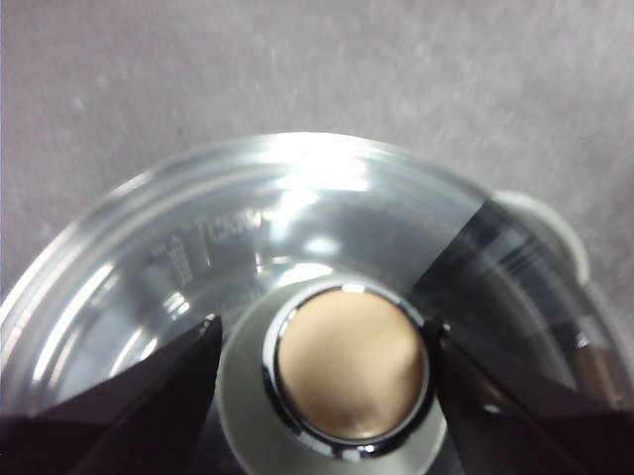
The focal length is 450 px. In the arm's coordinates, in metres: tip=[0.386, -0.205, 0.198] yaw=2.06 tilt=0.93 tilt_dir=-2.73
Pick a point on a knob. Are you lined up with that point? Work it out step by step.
Knob: at (349, 381)
Spot straight below the gripper: (324, 328)
Gap right in the picture ≈ 0.005 m
Gap up in the picture ≈ -0.018 m
Picture right, in the arm's axes = (cos(yaw), sin(yaw)) = (cos(2.06), sin(2.06)) = (-0.470, 0.883)
Picture up, in the arm's axes = (-sin(yaw), cos(yaw)) = (-0.883, -0.470)
Move = gap right * picture right + gap up * picture up = 0.005 * (-0.470, 0.883) + (-0.018) * (-0.883, -0.470) = (0.014, 0.013) m
Goal = tip + move = (0.386, -0.205) + (0.014, 0.013) = (0.400, -0.192) m
Distance to move = sqrt(0.014^2 + 0.013^2) = 0.019 m
Lined up (within 0.02 m)? 0.019 < 0.02, so yes
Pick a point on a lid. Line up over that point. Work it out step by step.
Lid: at (248, 237)
Spot straight below the gripper: (324, 328)
Gap right in the picture ≈ -0.032 m
Gap up in the picture ≈ 0.072 m
Picture right, in the arm's axes = (cos(yaw), sin(yaw)) = (cos(2.06), sin(2.06)) = (-0.470, 0.883)
Picture up, in the arm's axes = (-sin(yaw), cos(yaw)) = (-0.883, -0.470)
Move = gap right * picture right + gap up * picture up = -0.032 * (-0.470, 0.883) + 0.072 * (-0.883, -0.470) = (-0.049, -0.062) m
Goal = tip + move = (0.386, -0.205) + (-0.049, -0.062) = (0.337, -0.267) m
Distance to move = sqrt((-0.049)^2 + (-0.062)^2) = 0.079 m
Lined up before moving (within 0.02 m)? 0.079 >= 0.02, so no
